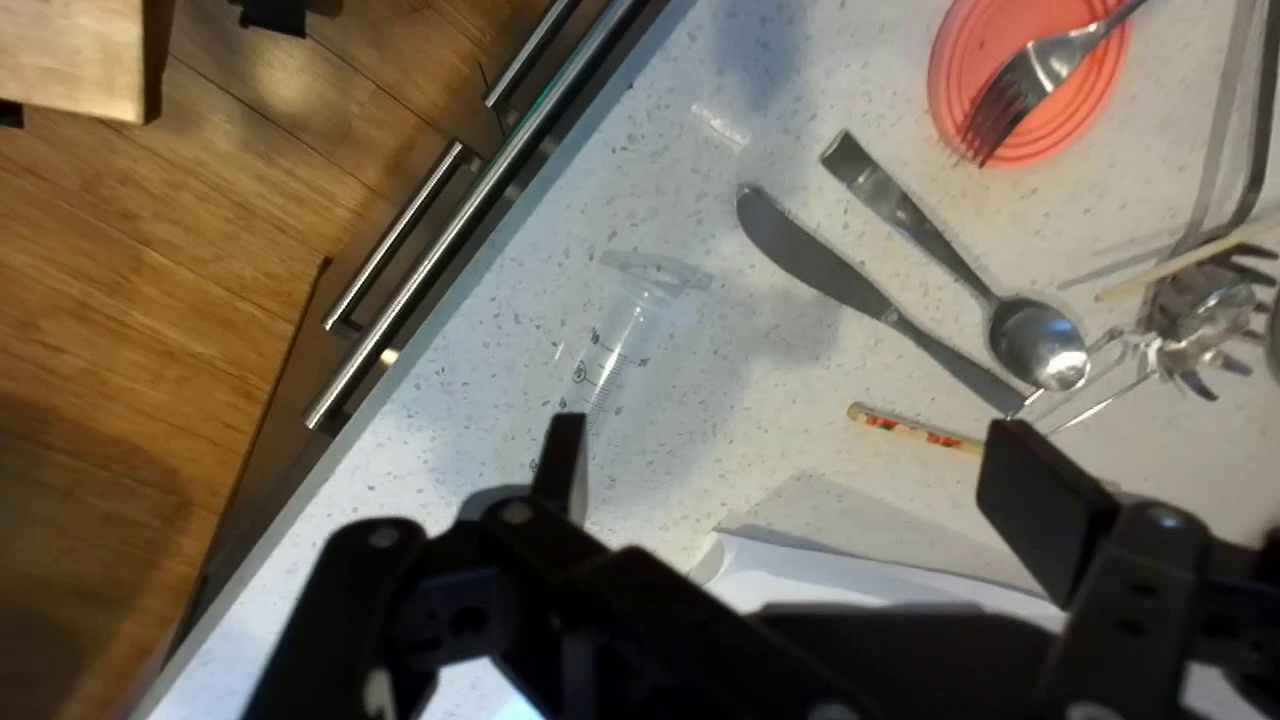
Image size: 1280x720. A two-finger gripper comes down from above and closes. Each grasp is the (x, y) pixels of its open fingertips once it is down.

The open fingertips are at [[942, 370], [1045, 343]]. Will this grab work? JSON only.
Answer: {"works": false, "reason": "finger_hits_object"}

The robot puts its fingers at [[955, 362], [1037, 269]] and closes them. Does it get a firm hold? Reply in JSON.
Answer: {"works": false, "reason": "slips"}

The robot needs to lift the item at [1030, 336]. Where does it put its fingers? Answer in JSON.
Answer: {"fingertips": [[991, 383], [1068, 291]]}

